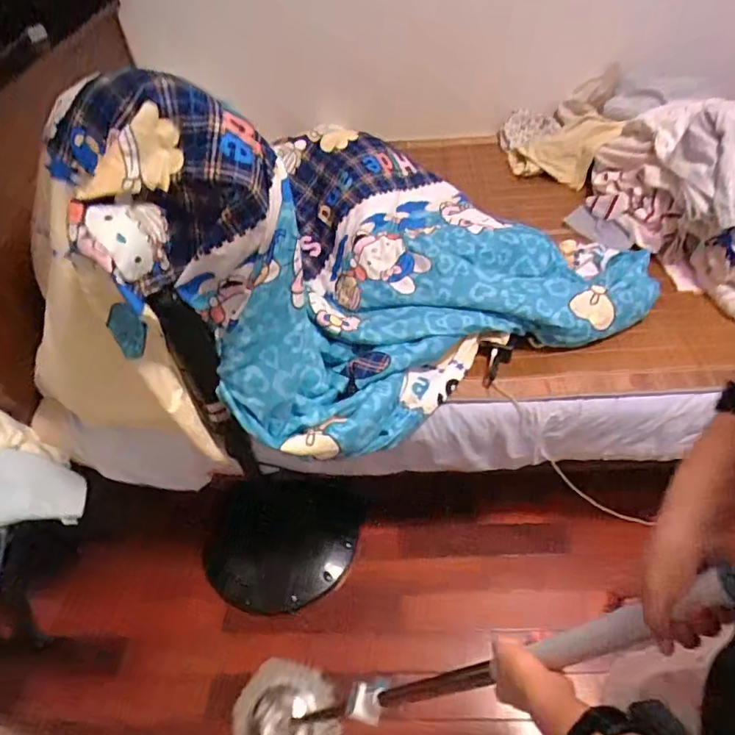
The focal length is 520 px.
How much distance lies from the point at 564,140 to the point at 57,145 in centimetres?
164.3

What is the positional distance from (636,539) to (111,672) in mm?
1445

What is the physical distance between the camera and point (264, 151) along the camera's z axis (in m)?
0.818

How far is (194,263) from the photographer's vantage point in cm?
84.6

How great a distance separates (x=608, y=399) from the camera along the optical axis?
111.3 centimetres

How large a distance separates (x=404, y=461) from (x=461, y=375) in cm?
27.5

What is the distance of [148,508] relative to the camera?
4.810 ft

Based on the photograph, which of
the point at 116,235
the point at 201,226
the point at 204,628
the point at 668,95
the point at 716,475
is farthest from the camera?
the point at 668,95

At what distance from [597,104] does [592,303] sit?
4.189 feet

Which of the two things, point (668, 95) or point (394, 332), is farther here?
point (668, 95)

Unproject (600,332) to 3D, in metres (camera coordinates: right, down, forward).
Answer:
(0.530, -0.079, 1.183)

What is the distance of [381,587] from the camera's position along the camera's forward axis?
1.417 metres

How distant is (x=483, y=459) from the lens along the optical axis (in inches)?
47.46

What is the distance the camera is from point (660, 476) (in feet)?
4.365

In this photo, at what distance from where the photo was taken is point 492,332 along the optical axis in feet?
3.809

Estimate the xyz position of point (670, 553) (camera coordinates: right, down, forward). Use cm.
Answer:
(25.0, 15.3, 42.8)

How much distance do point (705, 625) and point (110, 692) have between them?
58.51 inches

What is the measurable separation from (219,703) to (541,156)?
1981mm

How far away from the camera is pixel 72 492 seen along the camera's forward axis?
1205mm

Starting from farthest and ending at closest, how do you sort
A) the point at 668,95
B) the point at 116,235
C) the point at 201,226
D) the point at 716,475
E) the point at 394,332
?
the point at 668,95 → the point at 394,332 → the point at 201,226 → the point at 116,235 → the point at 716,475

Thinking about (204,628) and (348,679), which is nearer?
(348,679)

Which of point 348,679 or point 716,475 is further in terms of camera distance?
point 348,679

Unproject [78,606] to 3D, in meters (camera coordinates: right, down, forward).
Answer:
(-0.771, 0.636, 1.385)
